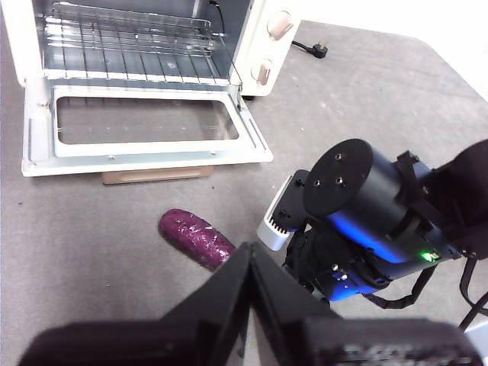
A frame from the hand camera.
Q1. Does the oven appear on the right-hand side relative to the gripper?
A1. Yes.

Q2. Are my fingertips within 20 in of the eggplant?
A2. Yes.

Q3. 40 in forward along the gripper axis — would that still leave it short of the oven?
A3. No.

